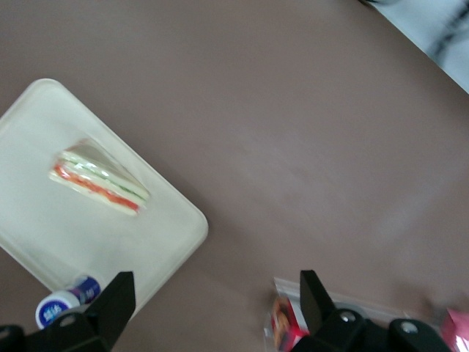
Query: How far must the end effector move forward until its tips are level with the tray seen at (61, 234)?
A. 0.459 meters
B. 0.310 meters
C. 0.209 meters
D. 0.141 meters
Result: B. 0.310 meters
Query: How far must the end effector move forward until its tips are level with the sandwich?
A. 0.268 meters
B. 0.129 meters
C. 0.030 meters
D. 0.062 meters
Result: A. 0.268 meters
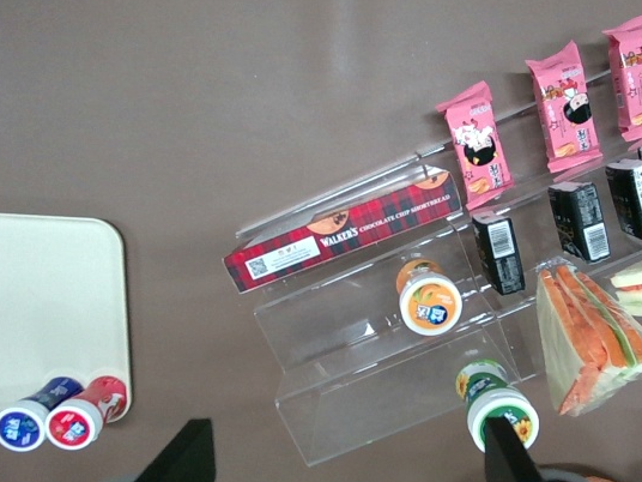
Query: How far must the end effector move forward until its tips are level with the sandwich seen at (597, 349)?
A. 0.285 meters
B. 0.192 meters
Result: B. 0.192 meters
